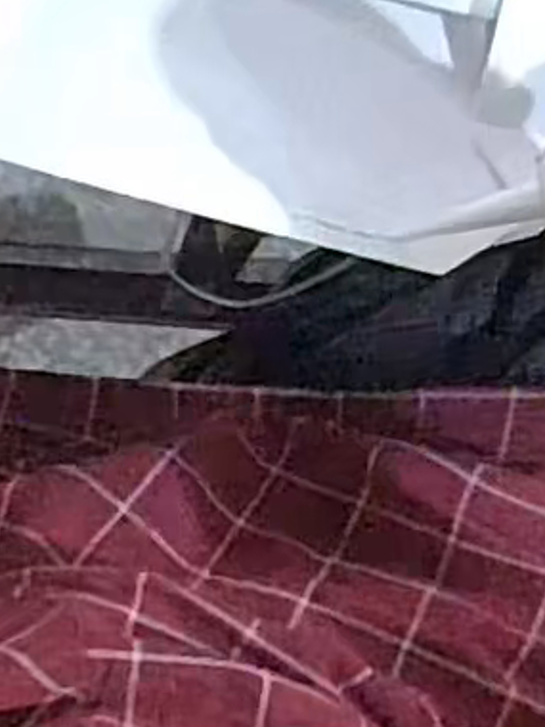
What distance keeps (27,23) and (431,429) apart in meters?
0.219

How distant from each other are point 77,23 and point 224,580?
19.7cm

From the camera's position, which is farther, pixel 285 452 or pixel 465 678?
pixel 285 452

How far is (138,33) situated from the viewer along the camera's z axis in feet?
1.197

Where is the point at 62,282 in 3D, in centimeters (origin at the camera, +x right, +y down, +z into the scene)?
(-20.0, -7.7, 108.4)

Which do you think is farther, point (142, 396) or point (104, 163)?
point (142, 396)

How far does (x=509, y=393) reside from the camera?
1.519ft

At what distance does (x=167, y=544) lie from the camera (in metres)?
0.413

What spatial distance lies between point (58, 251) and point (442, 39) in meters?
0.742

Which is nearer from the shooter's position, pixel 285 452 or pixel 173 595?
pixel 173 595

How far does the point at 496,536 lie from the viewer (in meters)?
0.425

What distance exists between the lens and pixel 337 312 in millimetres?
635

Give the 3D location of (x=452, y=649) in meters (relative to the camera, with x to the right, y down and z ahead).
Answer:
(0.062, 0.099, 0.397)

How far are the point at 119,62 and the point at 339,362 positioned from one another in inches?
11.75

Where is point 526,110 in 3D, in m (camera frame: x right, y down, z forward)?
(0.084, -0.084, 0.381)

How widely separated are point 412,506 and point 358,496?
0.070 ft

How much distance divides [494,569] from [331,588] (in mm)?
61

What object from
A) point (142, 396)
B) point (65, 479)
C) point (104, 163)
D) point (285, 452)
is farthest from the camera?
point (142, 396)

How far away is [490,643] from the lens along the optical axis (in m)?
0.400

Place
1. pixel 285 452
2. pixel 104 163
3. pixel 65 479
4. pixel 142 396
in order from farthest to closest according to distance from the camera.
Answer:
pixel 142 396 > pixel 285 452 > pixel 65 479 > pixel 104 163

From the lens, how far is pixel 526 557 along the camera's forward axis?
0.420 metres

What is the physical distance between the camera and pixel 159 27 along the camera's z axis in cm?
36.7

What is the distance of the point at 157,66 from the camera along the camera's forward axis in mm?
366
